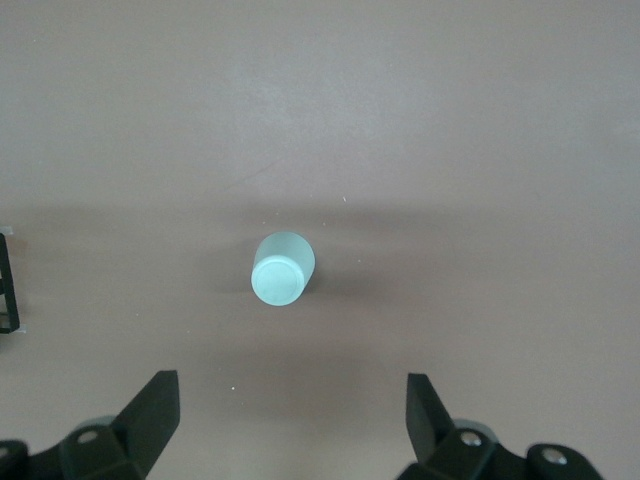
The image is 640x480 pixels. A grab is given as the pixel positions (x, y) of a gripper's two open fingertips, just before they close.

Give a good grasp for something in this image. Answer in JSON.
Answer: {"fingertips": [[248, 257], [314, 279]]}

